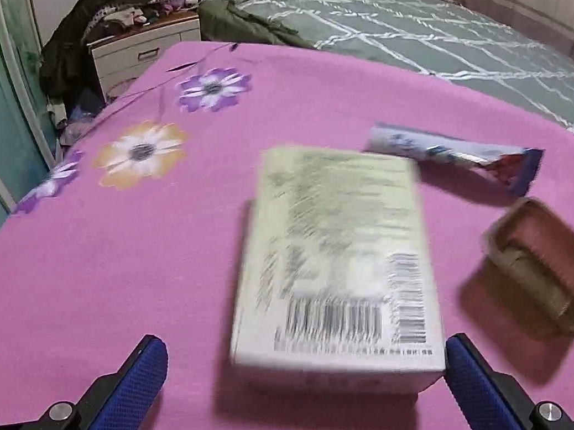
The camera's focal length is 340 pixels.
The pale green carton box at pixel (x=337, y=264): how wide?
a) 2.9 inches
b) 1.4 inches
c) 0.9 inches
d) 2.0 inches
a)
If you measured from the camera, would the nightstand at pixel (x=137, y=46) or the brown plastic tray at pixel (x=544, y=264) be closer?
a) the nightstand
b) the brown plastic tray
b)
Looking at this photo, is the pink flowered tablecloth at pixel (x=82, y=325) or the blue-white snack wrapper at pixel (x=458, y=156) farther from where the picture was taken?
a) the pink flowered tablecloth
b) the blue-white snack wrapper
b)
